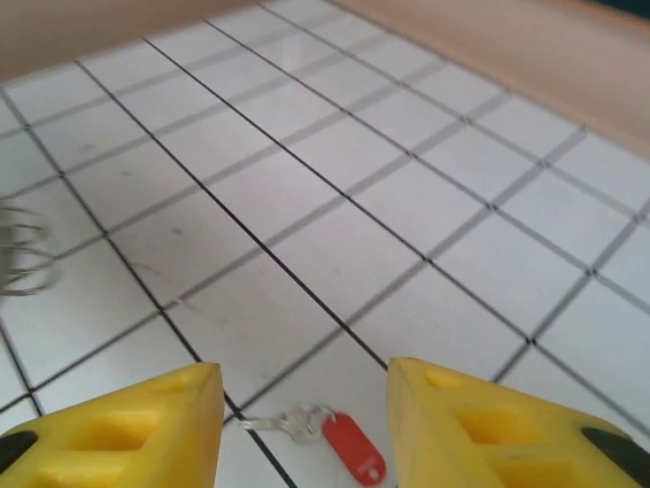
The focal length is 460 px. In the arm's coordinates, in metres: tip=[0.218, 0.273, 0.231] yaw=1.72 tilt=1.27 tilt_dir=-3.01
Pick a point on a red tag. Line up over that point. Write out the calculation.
Red tag: at (348, 441)
Spot straight below the gripper: below the picture
Offset right in the picture: about 0.040 m
Offset up in the picture: about 0.065 m
Picture right, in the arm's axes = (cos(yaw), sin(yaw)) = (cos(1.72), sin(1.72)) = (-0.149, 0.989)
Picture up, in the arm's axes = (-sin(yaw), cos(yaw)) = (-0.989, -0.149)
Move = offset right * picture right + offset up * picture up = 0.040 * (-0.149, 0.989) + 0.065 * (-0.989, -0.149) = (-0.070, 0.030) m
Goal = tip + move = (0.218, 0.273) + (-0.070, 0.030) = (0.148, 0.303) m
Distance to move = sqrt((-0.070)^2 + 0.030^2) = 0.076 m
Lined up already (within 0.02 m)? 0.076 >= 0.02, so no
